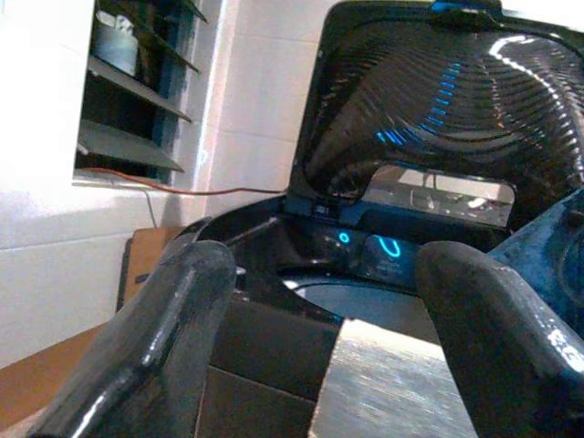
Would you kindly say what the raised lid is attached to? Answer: The raised lid is attached to the top of a dark washing machine.
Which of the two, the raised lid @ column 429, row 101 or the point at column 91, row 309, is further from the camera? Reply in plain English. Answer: I'd go with the point at column 91, row 309.
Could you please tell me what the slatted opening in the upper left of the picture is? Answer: A louvered window
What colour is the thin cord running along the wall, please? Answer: The thin cord is orange.
